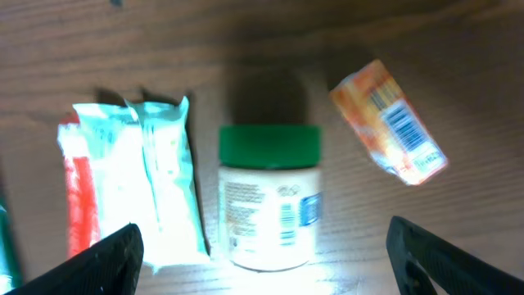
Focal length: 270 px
If the arm was aimed at the orange packet at pixel (368, 97) but stopped at the dark green cap at pixel (259, 147), on which side of its target did it miss, right or left?
Left.
If I exchange the positions of the orange packet at pixel (368, 97) and the dark green cap at pixel (259, 147), which way does the dark green cap at pixel (259, 147) travel in this photo, right or left?
Right.
Suppose the wrist-camera picture is spun 180 degrees. Of the dark green cap at pixel (259, 147) or the orange packet at pixel (368, 97), which ends up closer to the image's top?
The dark green cap.
